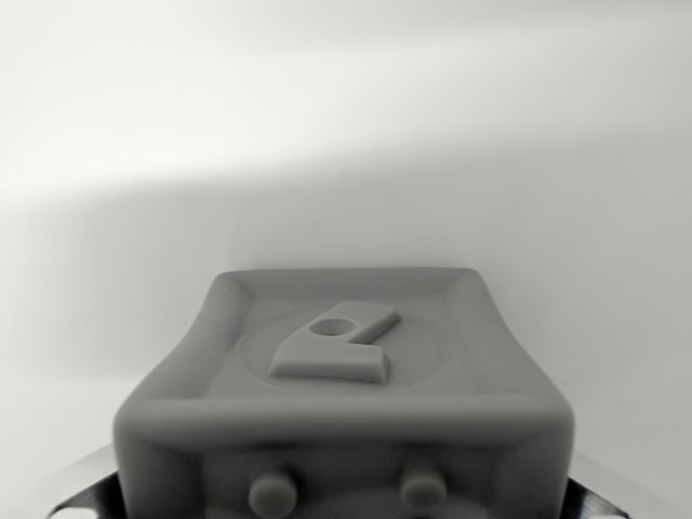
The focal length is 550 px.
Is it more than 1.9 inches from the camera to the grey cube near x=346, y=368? yes
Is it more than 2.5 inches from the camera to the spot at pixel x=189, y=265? yes
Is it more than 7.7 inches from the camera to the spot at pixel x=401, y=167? no
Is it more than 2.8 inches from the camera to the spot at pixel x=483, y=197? yes
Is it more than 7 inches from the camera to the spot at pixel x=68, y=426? no
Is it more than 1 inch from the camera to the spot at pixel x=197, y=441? yes
